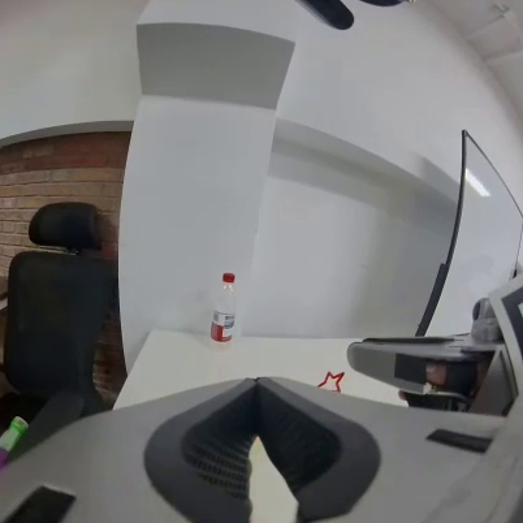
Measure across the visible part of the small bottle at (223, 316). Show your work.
Actual span ≈ 18.7 cm
Edge pixels: (220, 342), (229, 274)
Apparent span = √((229 − 220)² + (342 − 274)²) = 69 px
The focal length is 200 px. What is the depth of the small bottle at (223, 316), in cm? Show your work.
Depth = focal length × actual span ÷ apparent span = 200 × 18.7 ÷ 69 = 54.2 cm
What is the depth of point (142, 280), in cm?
54.5
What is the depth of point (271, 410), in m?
0.09
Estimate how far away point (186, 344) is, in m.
0.54
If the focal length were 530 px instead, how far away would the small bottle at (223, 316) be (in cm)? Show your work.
Depth = focal length × actual span ÷ apparent span = 530 × 18.7 ÷ 69 = 143.6 cm
